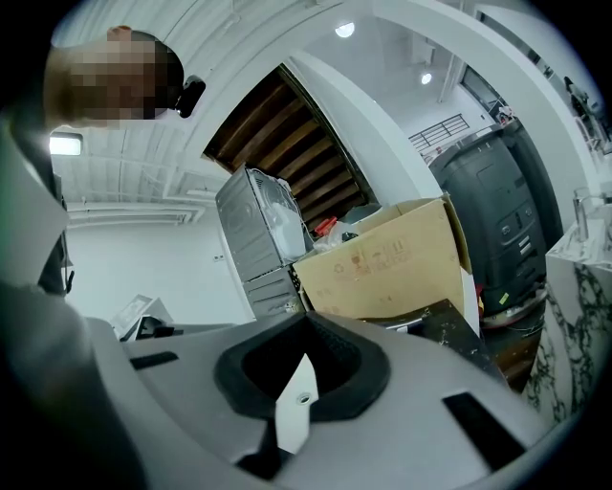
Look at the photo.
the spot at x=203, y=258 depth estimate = 231 centimeters
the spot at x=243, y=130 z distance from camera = 135 centimeters
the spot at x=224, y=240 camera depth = 280 centimeters
